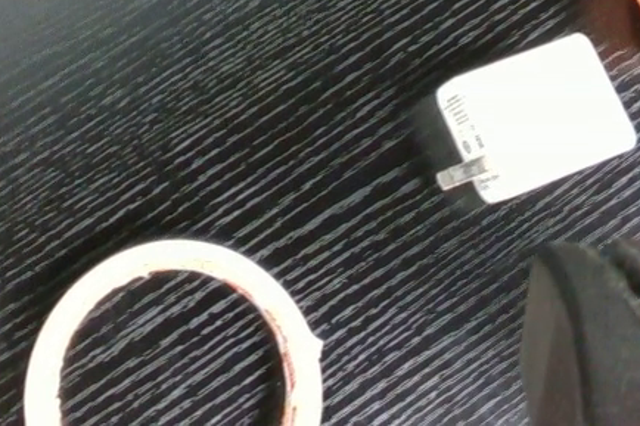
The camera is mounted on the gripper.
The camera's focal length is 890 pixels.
Looking at this picture, how long is the white plug adapter? I need it in inches. Reply in plain English. That's around 2.8 in.
Depth estimate for the white plug adapter, please. I need it in inches. Reply in plain English. It's 12.5 in away.
The white plug adapter less wide than 4.2 in? (Y/N) Y
